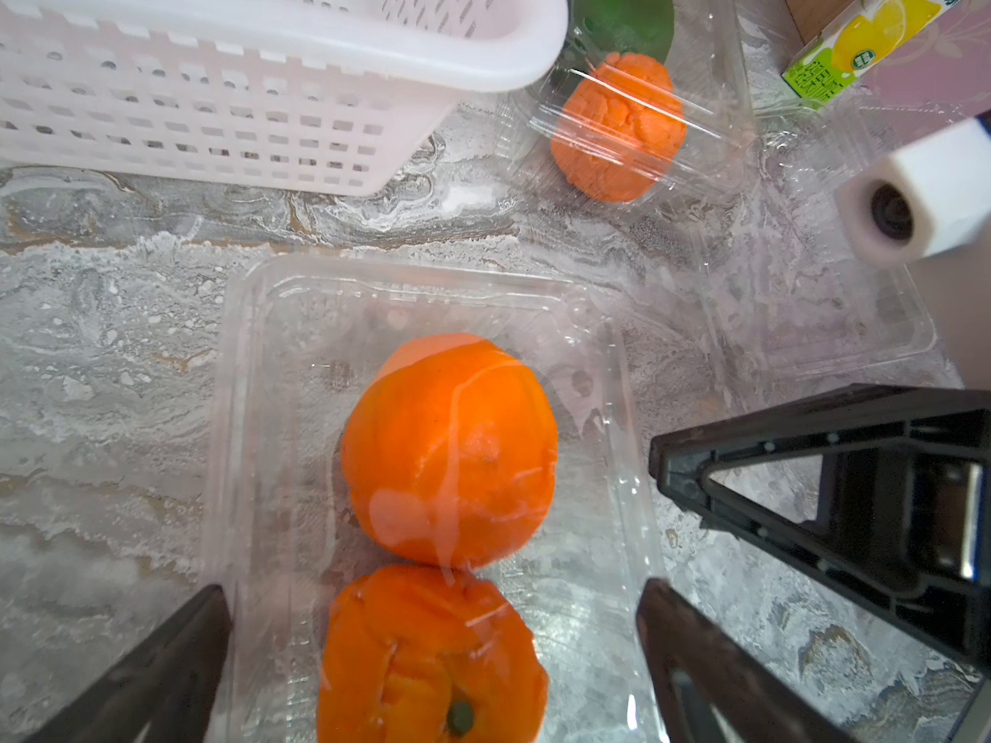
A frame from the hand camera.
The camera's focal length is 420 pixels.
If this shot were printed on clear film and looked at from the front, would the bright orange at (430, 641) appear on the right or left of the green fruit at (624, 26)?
Left
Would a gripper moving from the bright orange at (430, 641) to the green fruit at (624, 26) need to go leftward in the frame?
No
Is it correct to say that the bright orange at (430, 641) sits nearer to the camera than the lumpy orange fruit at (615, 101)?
Yes
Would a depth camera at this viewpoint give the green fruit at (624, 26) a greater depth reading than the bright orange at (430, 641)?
Yes
